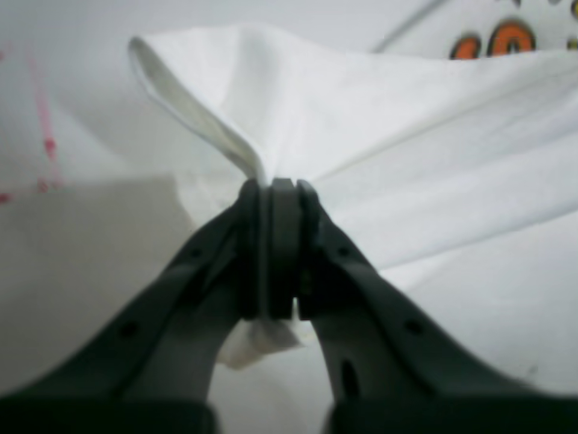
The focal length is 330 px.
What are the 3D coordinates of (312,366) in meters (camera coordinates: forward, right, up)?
(0.237, 0.017, -0.108)

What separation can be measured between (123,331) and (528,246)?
0.251 metres

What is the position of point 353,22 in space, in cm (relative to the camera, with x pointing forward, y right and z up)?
(26.9, 5.2, 15.8)

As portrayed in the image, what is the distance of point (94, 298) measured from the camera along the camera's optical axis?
27.7 cm

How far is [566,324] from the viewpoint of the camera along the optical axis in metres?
0.221

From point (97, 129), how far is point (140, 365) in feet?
0.976

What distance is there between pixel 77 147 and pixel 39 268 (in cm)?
11.5

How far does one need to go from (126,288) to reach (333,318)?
242mm

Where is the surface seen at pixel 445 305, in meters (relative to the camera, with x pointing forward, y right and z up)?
(0.232, 0.109, -0.062)

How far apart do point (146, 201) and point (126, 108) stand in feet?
0.283

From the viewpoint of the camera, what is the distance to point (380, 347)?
2.46 inches

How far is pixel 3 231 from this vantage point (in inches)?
11.50

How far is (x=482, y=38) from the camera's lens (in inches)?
9.71

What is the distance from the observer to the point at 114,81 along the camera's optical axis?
28.8 cm

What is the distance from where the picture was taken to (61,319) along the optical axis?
279mm

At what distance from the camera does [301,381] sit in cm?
23.7

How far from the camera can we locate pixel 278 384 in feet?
0.786
